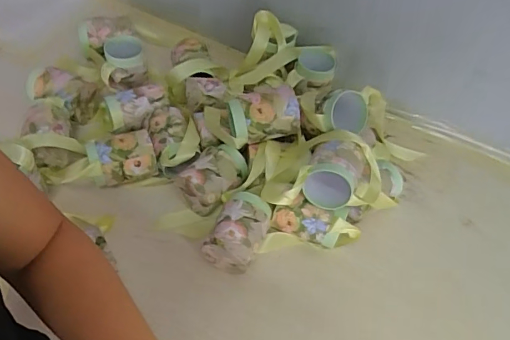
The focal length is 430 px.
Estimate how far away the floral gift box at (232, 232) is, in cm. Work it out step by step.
Edges: (257, 195), (219, 268)
Actual span ≈ 11.8 cm
Apparent span = √((257 − 219)² + (268 − 195)²) = 82 px
Depth = focal length × actual span ÷ apparent span = 430 × 11.8 ÷ 82 = 61.9 cm
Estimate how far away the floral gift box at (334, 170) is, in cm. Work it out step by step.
Edges: (333, 140), (333, 210)
Actual span ≈ 9.6 cm
Apparent span = 210 − 140 = 70 px
Depth = focal length × actual span ÷ apparent span = 430 × 9.6 ÷ 70 = 59.0 cm
